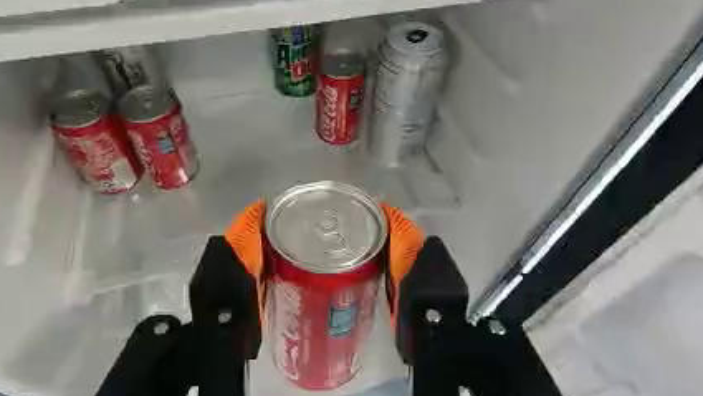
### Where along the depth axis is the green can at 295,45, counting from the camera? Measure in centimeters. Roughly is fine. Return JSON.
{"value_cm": 48}

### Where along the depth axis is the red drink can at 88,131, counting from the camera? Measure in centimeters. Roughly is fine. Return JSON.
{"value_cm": 36}

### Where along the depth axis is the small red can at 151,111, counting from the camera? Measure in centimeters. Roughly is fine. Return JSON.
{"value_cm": 37}

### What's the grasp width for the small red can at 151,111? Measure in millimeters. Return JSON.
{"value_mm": 52}

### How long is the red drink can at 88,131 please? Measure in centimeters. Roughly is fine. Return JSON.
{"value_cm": 11}

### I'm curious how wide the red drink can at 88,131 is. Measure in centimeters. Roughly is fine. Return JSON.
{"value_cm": 6}

